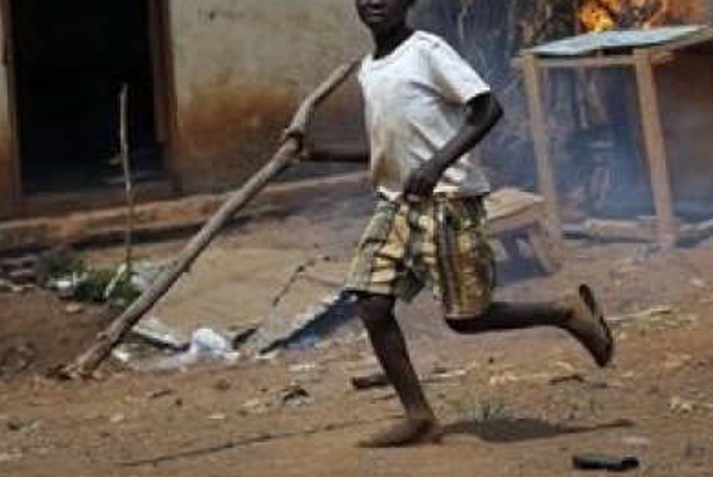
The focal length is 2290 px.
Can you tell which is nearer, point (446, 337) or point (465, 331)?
point (465, 331)

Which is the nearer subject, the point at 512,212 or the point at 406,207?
the point at 406,207

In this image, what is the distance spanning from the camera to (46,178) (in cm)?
1298

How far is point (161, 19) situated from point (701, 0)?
3626 millimetres

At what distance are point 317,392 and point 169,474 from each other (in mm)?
1610

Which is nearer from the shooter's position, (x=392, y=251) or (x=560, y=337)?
(x=392, y=251)

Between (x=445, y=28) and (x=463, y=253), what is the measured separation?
5665mm

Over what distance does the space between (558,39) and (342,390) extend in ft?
13.1

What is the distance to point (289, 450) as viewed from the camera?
7.31 meters

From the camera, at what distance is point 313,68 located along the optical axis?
1244 centimetres

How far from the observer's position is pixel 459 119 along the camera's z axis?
22.7 feet

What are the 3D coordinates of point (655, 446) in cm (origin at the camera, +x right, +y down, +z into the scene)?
(90, 62, 688)

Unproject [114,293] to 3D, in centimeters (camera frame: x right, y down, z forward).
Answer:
(-111, 25, 1047)

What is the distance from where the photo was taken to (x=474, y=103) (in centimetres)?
680

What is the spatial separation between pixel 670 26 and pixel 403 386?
18.7 feet

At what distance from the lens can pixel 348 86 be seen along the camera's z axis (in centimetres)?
1260

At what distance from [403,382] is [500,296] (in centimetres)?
332

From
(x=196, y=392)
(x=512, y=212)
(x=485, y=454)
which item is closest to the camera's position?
(x=485, y=454)

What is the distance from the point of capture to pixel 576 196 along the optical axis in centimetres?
1176

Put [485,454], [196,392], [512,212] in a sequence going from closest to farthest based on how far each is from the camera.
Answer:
[485,454], [196,392], [512,212]

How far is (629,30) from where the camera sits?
11841mm

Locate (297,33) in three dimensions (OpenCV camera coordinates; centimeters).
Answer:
(-32, -111, 1237)

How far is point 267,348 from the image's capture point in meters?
9.72
